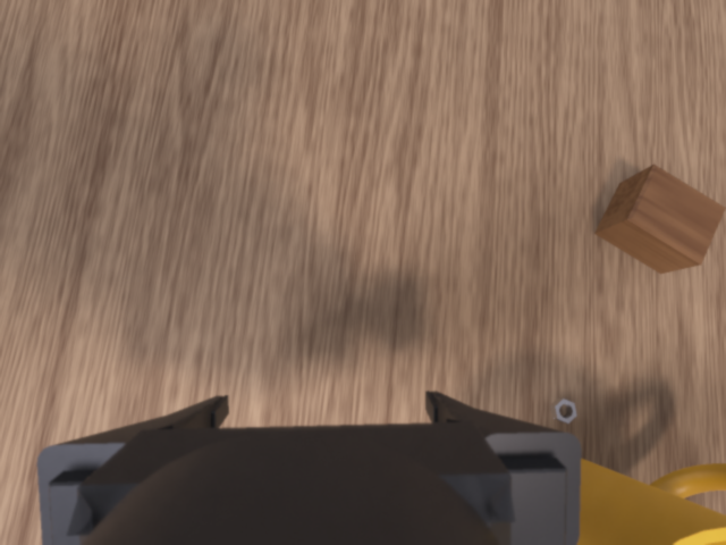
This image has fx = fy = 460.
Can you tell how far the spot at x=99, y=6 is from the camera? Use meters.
Roughly 0.227 m.
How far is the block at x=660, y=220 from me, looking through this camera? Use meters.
0.208 m from the camera.
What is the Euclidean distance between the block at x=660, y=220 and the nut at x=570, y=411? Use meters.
Just about 0.097 m.
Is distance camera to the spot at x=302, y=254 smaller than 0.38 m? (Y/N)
Y
